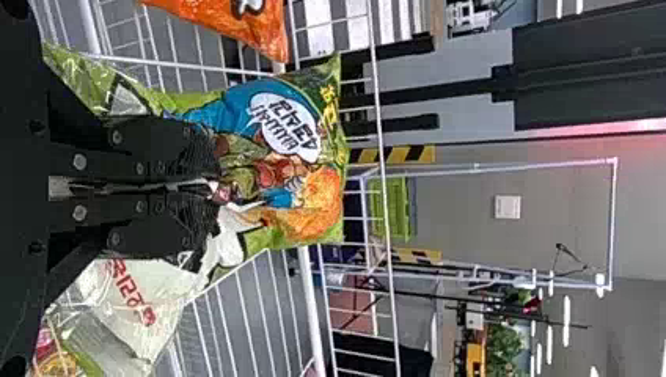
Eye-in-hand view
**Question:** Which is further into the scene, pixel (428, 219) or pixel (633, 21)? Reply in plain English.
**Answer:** Pixel (428, 219).

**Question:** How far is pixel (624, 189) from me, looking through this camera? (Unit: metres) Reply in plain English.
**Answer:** Pixel (624, 189) sits about 1.63 metres away.

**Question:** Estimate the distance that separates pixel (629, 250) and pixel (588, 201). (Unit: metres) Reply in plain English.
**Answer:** My estimate is 0.30 metres.

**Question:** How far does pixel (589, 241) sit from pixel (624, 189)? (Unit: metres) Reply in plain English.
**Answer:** About 0.29 metres apart.

